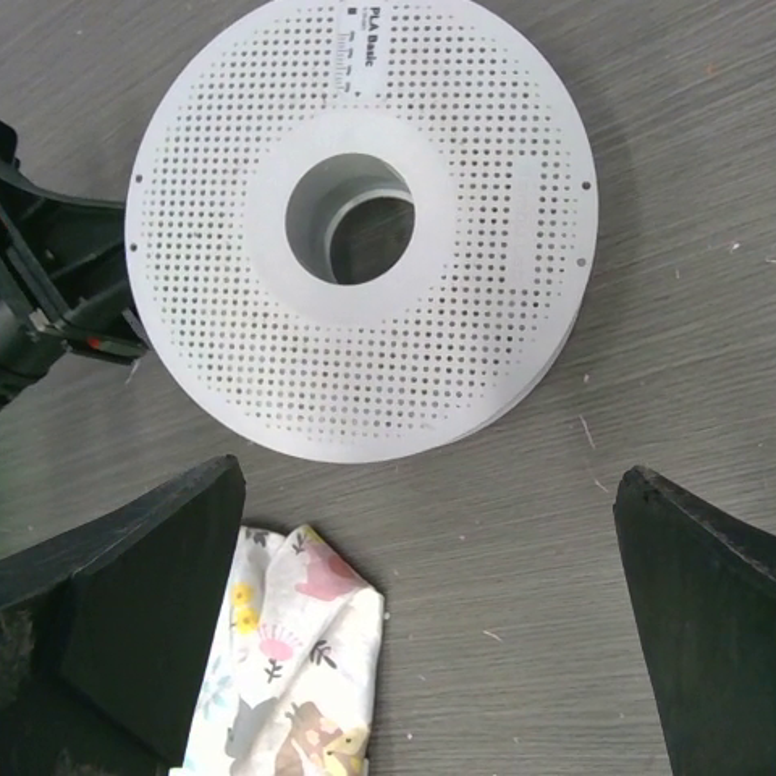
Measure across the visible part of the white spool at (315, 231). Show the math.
True size ≈ 19.8 cm
Edges: (126, 231), (595, 231)
Size in pixels = 595 - 126 = 469 px
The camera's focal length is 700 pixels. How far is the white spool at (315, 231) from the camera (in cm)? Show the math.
Distance = focal length · true size / size in pixels = 700 · 19.8 / 469 = 29.6 cm
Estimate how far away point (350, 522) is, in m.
0.391
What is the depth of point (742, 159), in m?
0.303
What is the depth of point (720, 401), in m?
0.306
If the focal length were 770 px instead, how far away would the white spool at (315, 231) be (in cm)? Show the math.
Distance = focal length · true size / size in pixels = 770 · 19.8 / 469 = 32.5 cm
